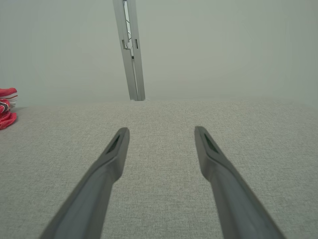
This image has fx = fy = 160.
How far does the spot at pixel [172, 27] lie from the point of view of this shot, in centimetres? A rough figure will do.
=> Approx. 62cm
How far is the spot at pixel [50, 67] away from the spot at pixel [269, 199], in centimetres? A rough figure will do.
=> Approx. 90cm
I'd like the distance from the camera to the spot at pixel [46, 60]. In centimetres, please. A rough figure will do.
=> Approx. 72cm
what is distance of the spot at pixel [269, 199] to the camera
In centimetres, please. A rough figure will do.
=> Approx. 20cm
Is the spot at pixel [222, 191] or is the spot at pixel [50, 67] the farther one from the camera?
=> The spot at pixel [50, 67]
